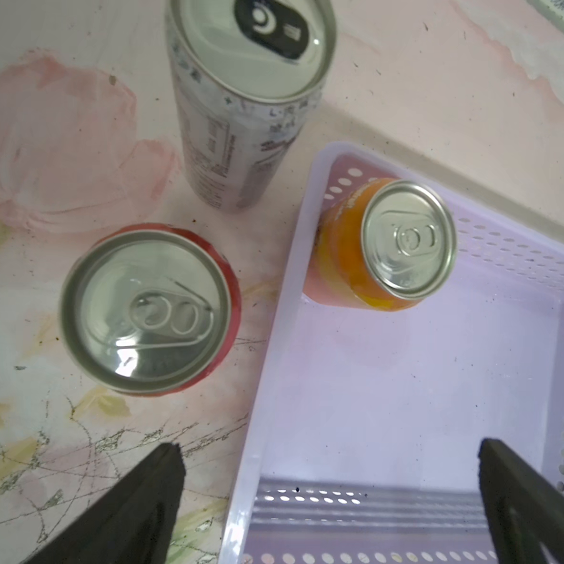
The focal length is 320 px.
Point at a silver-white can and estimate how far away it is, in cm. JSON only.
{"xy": [248, 50], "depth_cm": 10.4}
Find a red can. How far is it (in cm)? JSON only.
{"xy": [150, 300], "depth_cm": 11.7}
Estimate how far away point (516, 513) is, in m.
0.080
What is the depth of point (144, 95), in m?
0.221
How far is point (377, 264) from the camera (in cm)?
14.9
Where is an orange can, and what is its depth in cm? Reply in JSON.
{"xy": [385, 243], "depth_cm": 15.1}
